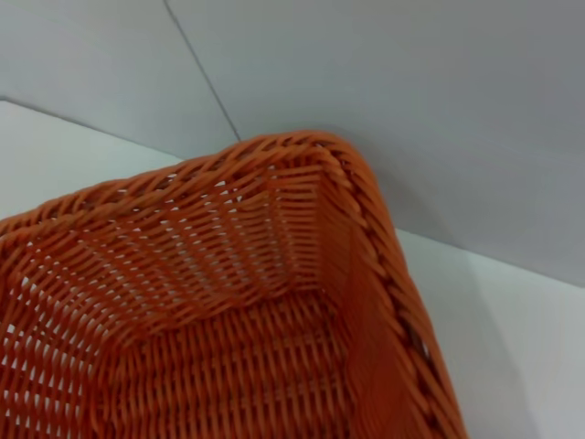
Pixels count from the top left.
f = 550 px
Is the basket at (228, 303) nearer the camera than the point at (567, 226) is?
No.
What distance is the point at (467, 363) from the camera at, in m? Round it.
I'd say 0.28 meters.
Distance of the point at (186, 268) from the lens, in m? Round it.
0.31 meters, roughly.
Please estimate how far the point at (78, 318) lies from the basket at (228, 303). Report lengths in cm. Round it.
~9 centimeters
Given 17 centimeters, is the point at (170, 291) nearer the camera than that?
No.
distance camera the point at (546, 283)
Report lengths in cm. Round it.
29 centimeters from the camera.
